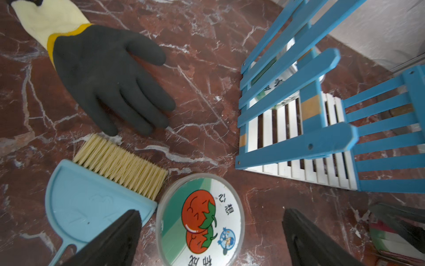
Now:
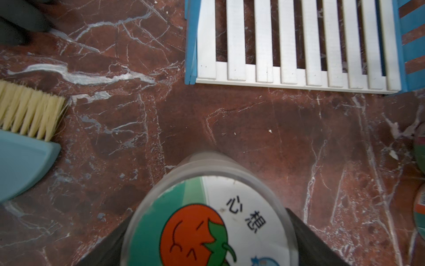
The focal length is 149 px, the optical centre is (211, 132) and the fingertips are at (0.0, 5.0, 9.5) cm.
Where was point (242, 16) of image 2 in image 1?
[271, 131]
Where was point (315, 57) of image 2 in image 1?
[310, 163]
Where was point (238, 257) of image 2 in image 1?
out of view
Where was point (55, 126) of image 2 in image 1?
[159, 190]
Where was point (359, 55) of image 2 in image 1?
[333, 165]
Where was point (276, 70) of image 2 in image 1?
[289, 168]
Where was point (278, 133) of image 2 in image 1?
[288, 209]
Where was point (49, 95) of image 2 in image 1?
[160, 169]
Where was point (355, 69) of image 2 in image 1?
[331, 172]
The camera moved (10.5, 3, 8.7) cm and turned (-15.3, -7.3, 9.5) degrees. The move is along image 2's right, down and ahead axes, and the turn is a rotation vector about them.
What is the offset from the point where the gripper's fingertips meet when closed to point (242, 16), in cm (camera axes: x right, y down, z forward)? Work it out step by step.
Same point in image 1: (271, 131)
Lens distortion: small, but non-square pixels can throw off triangulation
Depth by eye ~ 16.2 cm
Right of the camera ~ 3.4 cm
Down from the camera ~ -11.8 cm
Offset = (right, down, depth) - fingertips = (3.4, -11.8, 16.2) - (0.0, 5.0, 9.5) = (3.4, -16.8, 6.7) cm
Between the fingers? no
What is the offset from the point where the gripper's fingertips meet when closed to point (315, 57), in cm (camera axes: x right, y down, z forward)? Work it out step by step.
Same point in image 1: (310, 163)
Lens distortion: small, but non-square pixels can throw off triangulation
Depth by eye ~ 17.6 cm
Right of the camera ~ 12.4 cm
Down from the camera ~ -8.3 cm
Offset = (right, down, depth) - fingertips = (12.4, -8.3, 17.6) - (0.0, 5.0, 9.5) = (12.4, -13.3, 8.1) cm
Between the fingers? no
